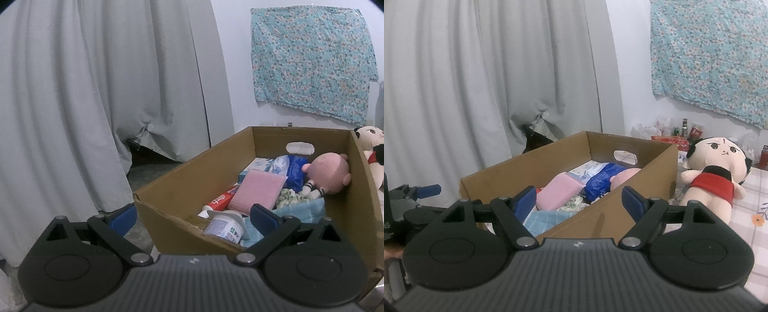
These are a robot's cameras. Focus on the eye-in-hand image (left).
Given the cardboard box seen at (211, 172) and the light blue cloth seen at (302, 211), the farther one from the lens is the cardboard box.
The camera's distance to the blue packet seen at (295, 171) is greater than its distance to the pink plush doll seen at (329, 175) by 64 mm.
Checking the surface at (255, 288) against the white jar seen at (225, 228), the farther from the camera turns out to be the white jar seen at (225, 228).
